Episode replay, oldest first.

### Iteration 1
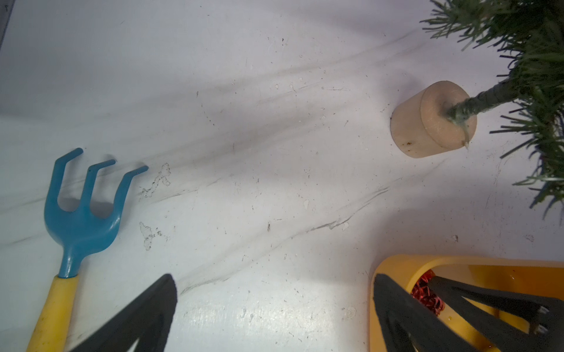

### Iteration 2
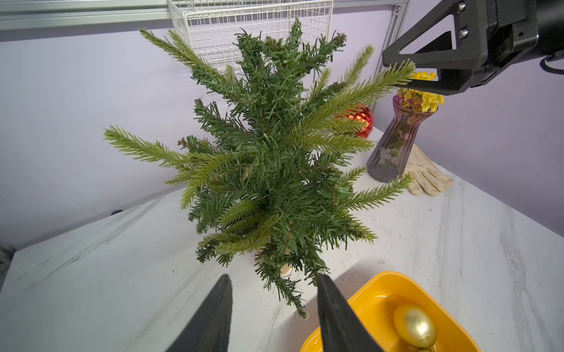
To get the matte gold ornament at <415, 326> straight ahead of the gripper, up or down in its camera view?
Down.
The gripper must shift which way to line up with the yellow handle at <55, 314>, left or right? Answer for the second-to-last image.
Left.
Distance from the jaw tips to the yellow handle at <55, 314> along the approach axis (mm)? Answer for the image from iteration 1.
43 millimetres.
